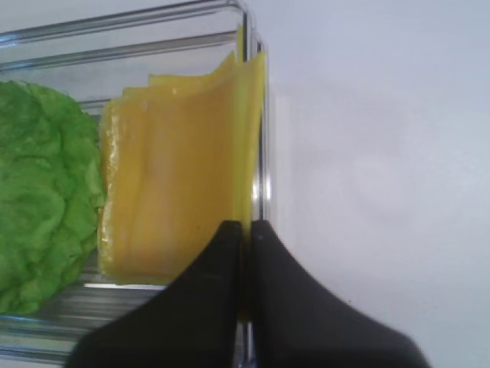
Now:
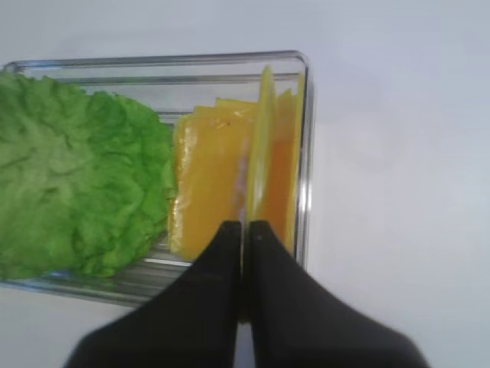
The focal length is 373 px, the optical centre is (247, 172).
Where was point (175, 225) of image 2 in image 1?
[105, 240]
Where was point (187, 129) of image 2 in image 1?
[115, 117]
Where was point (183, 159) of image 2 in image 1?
[111, 156]
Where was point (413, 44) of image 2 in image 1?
out of view
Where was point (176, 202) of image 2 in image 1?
[105, 210]
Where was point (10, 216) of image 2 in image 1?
out of view
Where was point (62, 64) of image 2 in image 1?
out of view
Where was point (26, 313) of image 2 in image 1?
out of view
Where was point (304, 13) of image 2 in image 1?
out of view
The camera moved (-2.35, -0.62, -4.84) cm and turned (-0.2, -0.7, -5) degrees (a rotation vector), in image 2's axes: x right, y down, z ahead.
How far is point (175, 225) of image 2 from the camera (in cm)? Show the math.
In image 1: (105, 240)
Lens distortion: small
With the camera's turn undone = (105, 240) rotated by (0.2, 0.7, 5) degrees = (105, 226)
Parallax in x = 105 - 175 = -70 px
Pixels from centre = 105 - 247 = -142 px
Depth = (focal length * move right - pixels from centre * move ahead) / parallax = (373 * (-2.35) - (-142) * (-4.84)) / (-70) = (-876.55 - 687.28) / (-70) = -1563.83 / (-70) = 22.3 cm
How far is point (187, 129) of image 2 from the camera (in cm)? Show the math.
In image 1: (115, 117)
Lens distortion: small
With the camera's turn undone = (115, 117) rotated by (0.2, 0.7, 5) degrees = (125, 105)
Parallax in x = 125 - 187 = -62 px
Pixels from centre = 125 - 247 = -122 px
Depth = (focal length * move right - pixels from centre * move ahead) / parallax = (373 * (-2.35) - (-122) * (-4.84)) / (-62) = (-876.55 - 590.48) / (-62) = -1467.03 / (-62) = 23.7 cm
